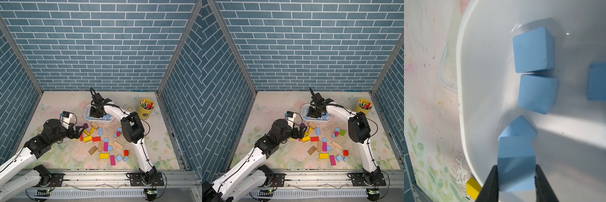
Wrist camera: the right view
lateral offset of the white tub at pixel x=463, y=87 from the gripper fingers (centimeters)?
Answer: 4.5 cm to the left
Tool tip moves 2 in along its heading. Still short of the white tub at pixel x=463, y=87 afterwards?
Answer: no
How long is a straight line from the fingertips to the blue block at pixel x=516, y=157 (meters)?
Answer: 0.021 m
